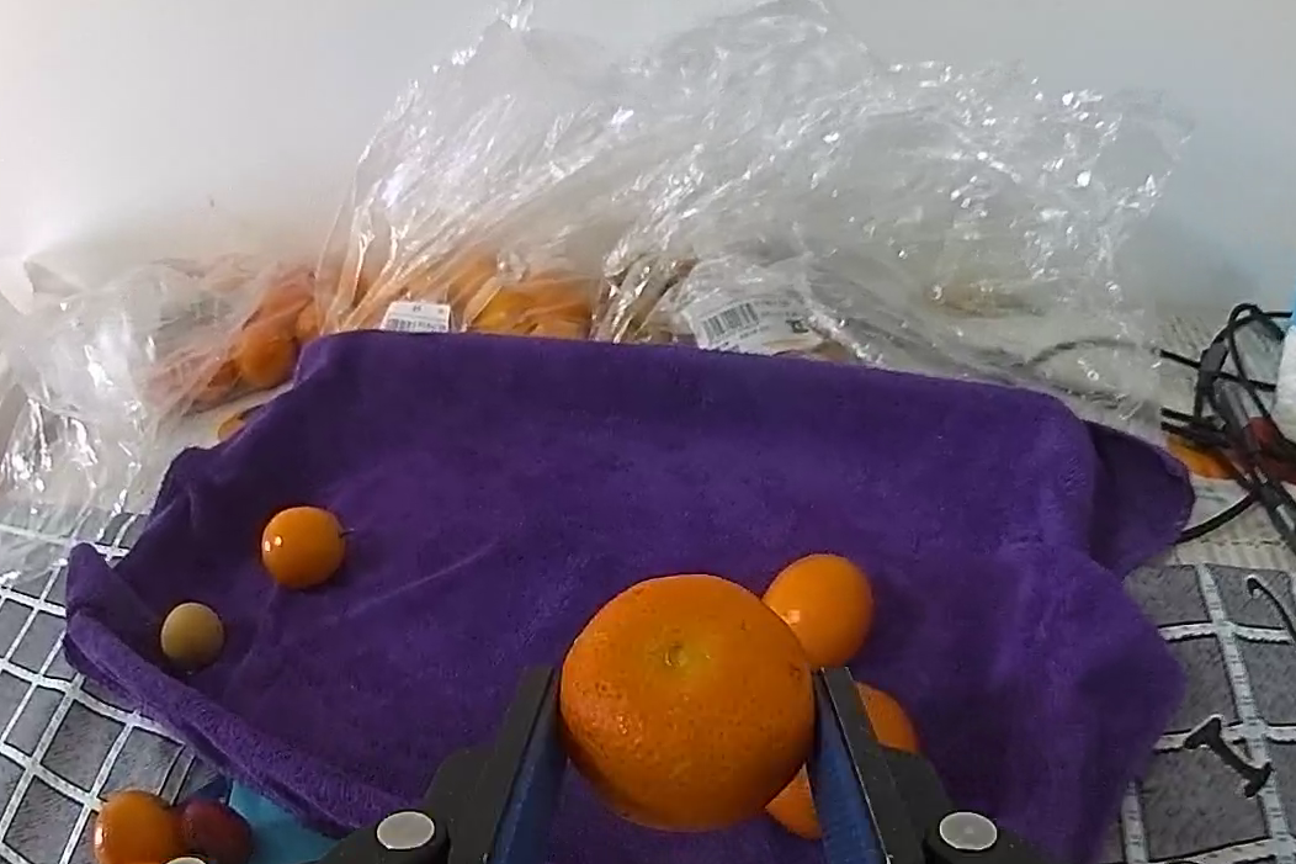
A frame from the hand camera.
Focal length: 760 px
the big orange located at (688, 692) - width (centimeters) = 3.7
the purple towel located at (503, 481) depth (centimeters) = 30.1
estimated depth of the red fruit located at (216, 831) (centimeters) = 17.8
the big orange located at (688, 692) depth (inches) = 3.9
